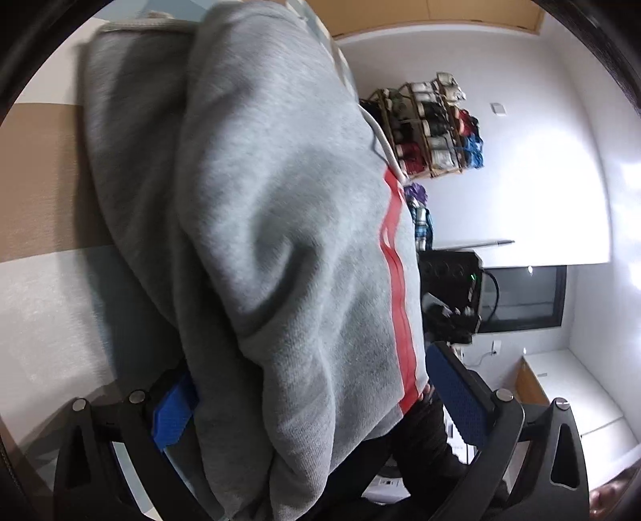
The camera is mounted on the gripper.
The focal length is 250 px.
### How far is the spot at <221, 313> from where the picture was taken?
About 8.1 cm.

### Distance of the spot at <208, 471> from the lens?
It's 8.2 cm away.

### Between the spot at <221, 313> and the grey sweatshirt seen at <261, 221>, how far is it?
Estimated: 3.5 cm.

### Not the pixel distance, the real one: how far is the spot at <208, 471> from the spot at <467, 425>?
My estimate is 12.0 cm.

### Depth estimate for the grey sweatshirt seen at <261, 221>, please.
Estimated at 7.7 cm.

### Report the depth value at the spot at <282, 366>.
That's 7.3 cm.

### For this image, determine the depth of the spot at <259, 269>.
Looks like 7.5 cm.

